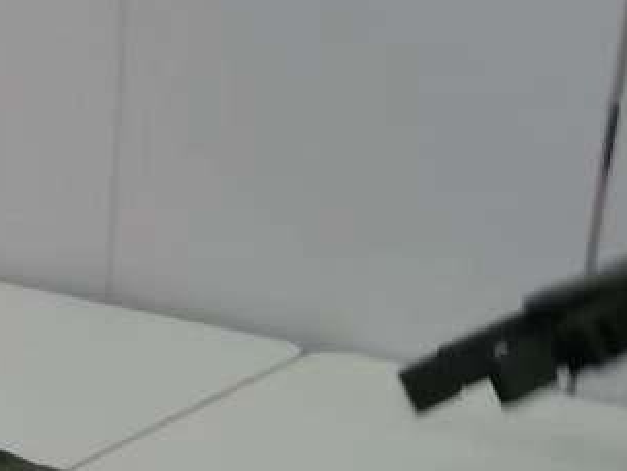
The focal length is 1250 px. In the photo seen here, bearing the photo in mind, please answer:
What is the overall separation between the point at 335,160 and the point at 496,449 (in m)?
0.26

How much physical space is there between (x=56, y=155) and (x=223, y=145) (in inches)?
5.82

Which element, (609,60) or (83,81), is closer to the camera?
(609,60)

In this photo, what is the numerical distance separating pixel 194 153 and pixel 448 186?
194 millimetres

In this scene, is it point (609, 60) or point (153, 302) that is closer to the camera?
point (609, 60)

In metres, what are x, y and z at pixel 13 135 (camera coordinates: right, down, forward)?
(-0.241, -0.082, 1.002)

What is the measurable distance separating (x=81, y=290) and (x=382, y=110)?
0.947ft

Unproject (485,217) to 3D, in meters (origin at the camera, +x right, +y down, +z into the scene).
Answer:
(0.115, -0.011, 0.872)

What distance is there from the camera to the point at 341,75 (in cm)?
89.6

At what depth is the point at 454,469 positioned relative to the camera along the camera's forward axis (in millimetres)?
703

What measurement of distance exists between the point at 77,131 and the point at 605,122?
1.299 feet

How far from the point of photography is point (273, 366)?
34.09 inches

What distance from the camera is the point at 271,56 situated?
2.995 feet

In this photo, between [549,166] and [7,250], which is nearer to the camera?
[549,166]

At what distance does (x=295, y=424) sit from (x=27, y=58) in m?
0.41

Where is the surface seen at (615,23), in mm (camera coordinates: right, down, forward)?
(186, -131, 826)

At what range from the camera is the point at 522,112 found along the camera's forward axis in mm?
854

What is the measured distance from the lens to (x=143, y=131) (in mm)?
959

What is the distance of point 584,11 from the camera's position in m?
0.83

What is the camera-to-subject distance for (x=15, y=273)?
3.347 ft

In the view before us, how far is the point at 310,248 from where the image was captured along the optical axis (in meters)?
0.92
